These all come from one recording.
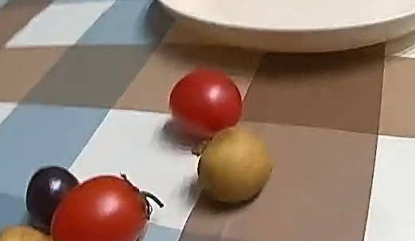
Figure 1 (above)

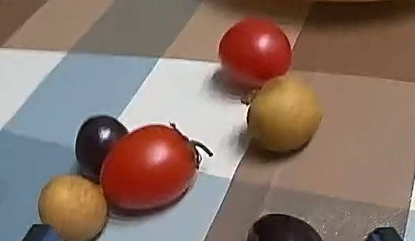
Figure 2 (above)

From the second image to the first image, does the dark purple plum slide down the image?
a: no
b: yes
b
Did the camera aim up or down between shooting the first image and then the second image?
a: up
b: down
b
